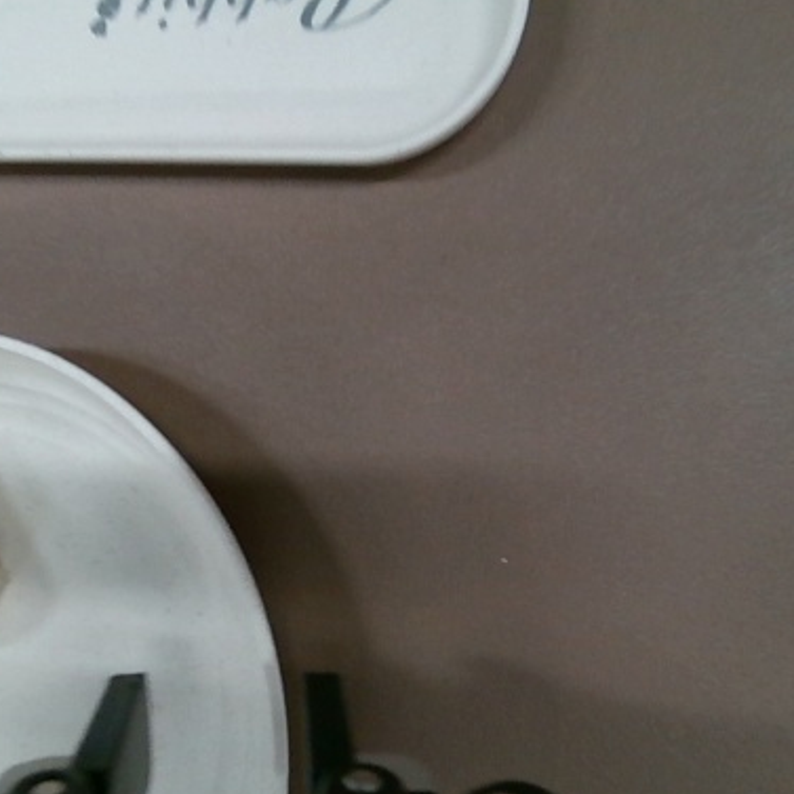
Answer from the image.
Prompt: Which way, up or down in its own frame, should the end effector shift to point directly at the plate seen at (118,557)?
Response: up

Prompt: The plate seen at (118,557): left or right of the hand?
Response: left

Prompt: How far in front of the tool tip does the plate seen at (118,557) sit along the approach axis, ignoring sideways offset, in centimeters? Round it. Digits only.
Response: 4

